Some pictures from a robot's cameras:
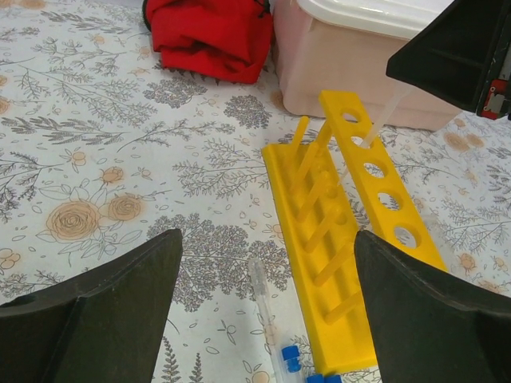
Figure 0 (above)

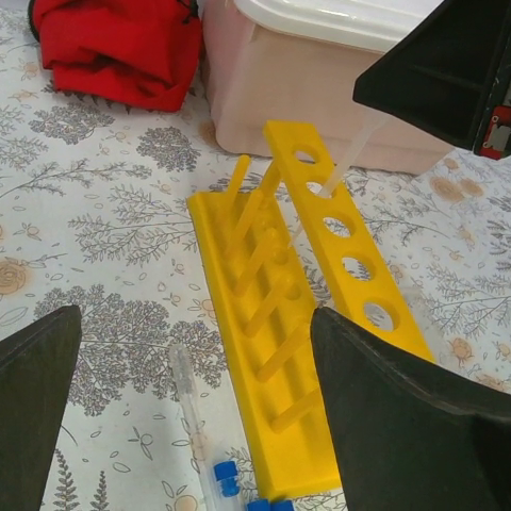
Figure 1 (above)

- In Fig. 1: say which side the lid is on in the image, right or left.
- Right.
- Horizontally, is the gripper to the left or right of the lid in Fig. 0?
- Left.
